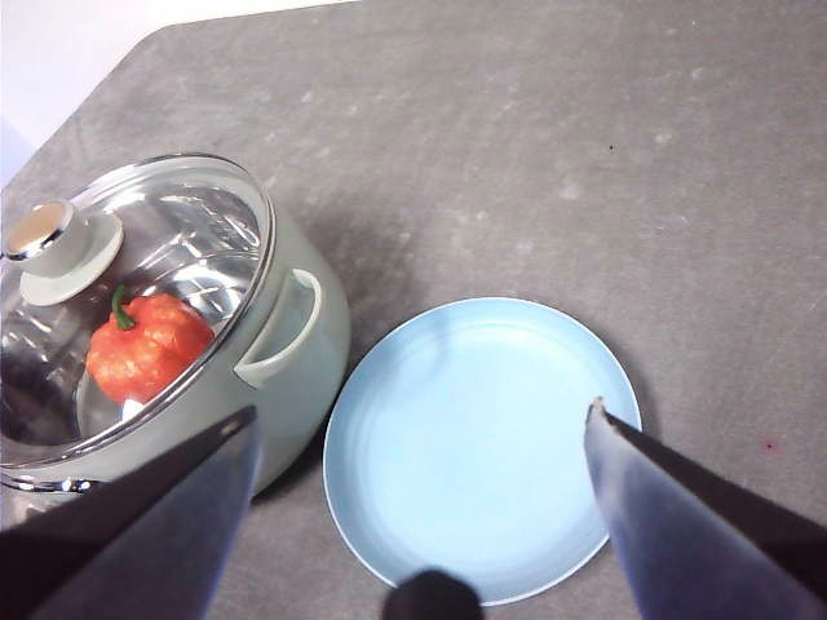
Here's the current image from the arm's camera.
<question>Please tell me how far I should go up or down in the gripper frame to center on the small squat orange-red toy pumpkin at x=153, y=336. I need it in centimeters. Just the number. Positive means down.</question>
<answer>8.3</answer>
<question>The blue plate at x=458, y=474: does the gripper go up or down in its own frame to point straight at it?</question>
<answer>down</answer>
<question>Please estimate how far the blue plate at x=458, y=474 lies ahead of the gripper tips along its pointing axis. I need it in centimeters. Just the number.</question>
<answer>19.2</answer>
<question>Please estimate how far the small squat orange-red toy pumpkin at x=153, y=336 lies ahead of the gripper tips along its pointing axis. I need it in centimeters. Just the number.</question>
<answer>23.4</answer>
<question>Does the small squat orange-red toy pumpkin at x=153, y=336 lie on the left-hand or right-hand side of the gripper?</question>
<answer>left</answer>
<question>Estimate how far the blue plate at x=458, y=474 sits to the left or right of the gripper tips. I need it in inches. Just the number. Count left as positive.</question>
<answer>-0.9</answer>
